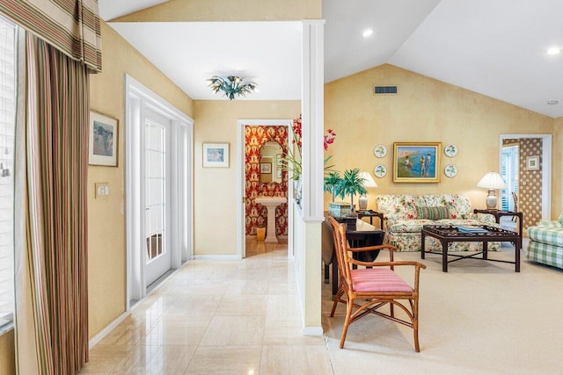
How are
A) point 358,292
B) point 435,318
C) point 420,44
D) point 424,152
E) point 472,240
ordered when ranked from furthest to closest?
point 424,152 > point 420,44 > point 472,240 > point 435,318 > point 358,292

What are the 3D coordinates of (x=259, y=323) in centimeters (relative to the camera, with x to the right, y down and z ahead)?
(-18, 113, 274)

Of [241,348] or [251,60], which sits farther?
[251,60]

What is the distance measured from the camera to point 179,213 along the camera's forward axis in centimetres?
455

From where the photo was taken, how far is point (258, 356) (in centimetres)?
225

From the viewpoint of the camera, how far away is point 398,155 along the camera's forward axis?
616cm

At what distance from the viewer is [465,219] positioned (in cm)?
560

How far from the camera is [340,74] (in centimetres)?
586

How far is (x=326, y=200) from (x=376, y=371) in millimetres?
4208

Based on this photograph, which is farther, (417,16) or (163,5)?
(417,16)

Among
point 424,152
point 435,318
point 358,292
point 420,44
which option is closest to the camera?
point 358,292

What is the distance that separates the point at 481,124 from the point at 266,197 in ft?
14.1

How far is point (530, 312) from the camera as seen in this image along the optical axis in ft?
9.78

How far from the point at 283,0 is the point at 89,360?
288 centimetres

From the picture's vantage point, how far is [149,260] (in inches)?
147

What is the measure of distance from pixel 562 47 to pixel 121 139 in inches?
210

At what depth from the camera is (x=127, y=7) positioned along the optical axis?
2428mm

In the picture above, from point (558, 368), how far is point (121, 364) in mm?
2812

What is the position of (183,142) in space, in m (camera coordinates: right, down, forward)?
(-1.38, -0.63, 4.62)

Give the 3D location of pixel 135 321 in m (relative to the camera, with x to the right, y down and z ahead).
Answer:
(-1.22, 1.13, 2.77)

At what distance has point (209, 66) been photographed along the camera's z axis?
11.3 ft

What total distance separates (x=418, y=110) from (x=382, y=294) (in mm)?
4865

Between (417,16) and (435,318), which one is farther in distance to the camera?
(417,16)
